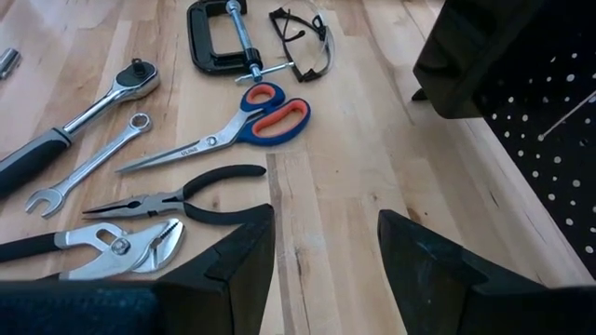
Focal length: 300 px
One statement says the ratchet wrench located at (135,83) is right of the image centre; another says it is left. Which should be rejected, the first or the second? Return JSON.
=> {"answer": "the first"}
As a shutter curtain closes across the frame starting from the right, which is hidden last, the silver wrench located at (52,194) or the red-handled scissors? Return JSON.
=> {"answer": "the silver wrench"}
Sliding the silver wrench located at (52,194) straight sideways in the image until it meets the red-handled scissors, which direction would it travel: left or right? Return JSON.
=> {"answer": "right"}
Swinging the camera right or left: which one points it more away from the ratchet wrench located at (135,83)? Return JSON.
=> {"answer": "right"}
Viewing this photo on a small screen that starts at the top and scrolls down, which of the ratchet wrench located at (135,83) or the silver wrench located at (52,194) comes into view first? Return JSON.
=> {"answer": "the ratchet wrench"}
